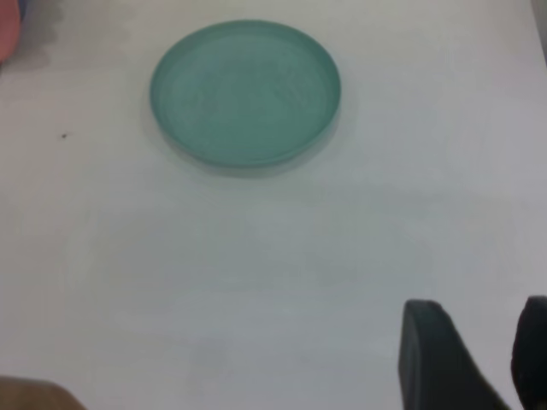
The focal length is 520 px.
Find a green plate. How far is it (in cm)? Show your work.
Position in the image: (245, 91)
Endpoints: (150, 93), (339, 93)
Apparent size = 339 − 150 = 189 px
Real size ≈ 20.4 cm
Depth = focal length × real size / apparent size = 520 × 20.4 / 189 = 56.1 cm
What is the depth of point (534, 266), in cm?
47.2
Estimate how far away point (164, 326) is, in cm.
44.5
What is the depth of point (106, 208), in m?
0.51
